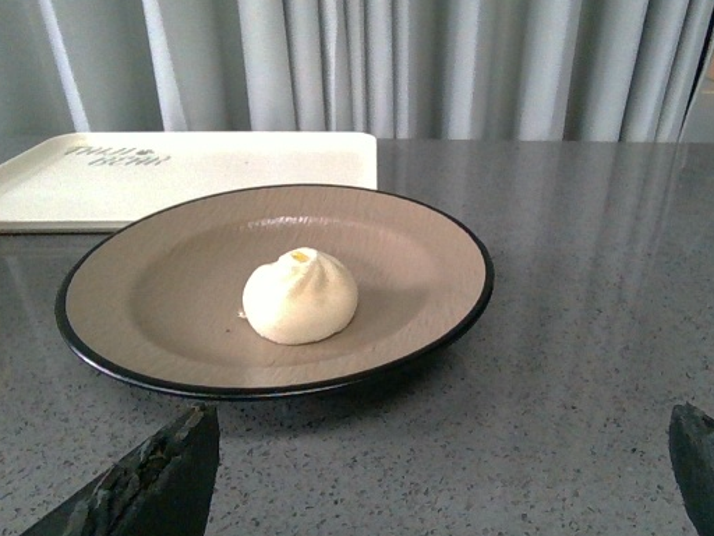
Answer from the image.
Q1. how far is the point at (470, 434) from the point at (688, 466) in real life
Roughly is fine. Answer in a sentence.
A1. The point at (470, 434) lies at a distance from the point at (688, 466) of about 6 in.

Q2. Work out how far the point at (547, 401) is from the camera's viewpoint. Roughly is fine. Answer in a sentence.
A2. From the lens, the point at (547, 401) is about 11 in away.

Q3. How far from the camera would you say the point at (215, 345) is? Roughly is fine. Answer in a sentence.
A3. Relative to the camera, the point at (215, 345) sits at a depth of 12 in.

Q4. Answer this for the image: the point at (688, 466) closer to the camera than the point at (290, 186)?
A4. Yes.

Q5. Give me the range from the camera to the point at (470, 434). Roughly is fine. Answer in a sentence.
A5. The point at (470, 434) appears at a camera distance of 10 in.

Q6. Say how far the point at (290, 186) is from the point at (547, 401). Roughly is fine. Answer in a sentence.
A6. Measured in 3D, the distance from the point at (290, 186) to the point at (547, 401) is 9 in.

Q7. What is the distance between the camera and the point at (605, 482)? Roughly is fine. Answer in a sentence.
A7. The z-distance from the camera to the point at (605, 482) is 9 in.

